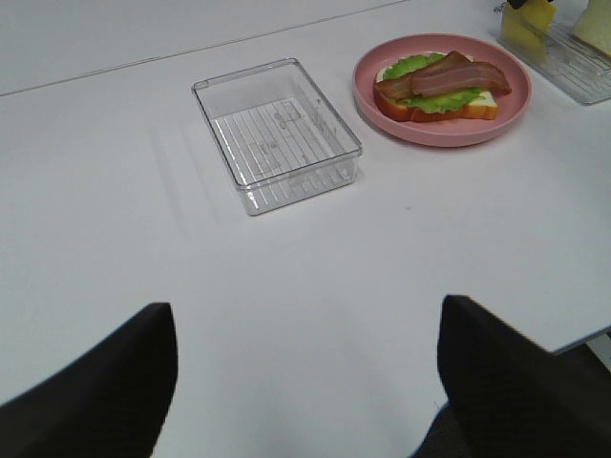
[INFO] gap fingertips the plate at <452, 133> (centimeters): 44.2
